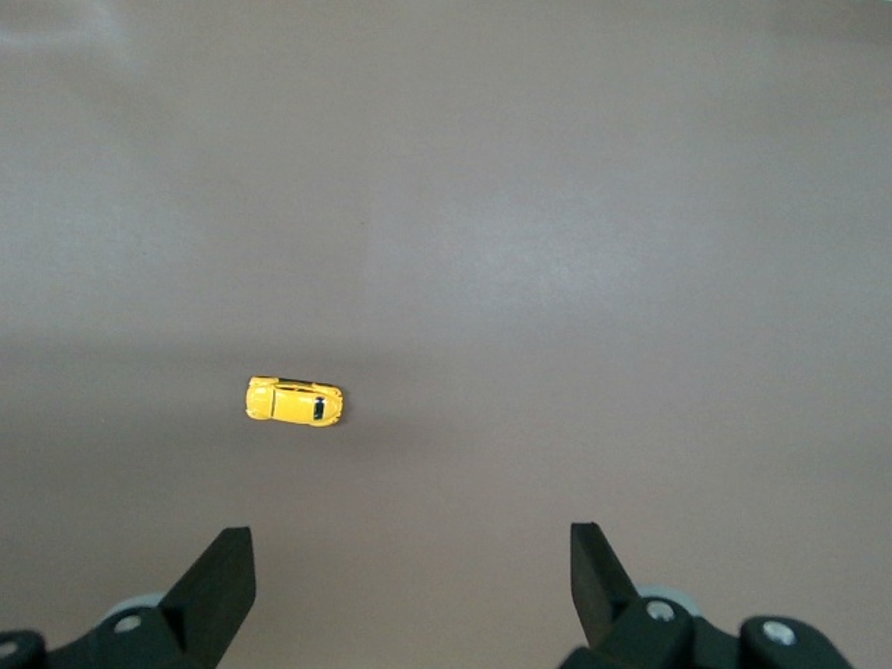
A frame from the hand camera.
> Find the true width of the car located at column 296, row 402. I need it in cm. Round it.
Approximately 4 centimetres
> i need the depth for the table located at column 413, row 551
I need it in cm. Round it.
Approximately 63 centimetres
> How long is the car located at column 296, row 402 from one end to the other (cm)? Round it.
Approximately 11 centimetres
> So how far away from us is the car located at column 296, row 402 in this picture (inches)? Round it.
Approximately 23 inches
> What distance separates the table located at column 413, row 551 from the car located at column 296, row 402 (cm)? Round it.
Approximately 22 centimetres
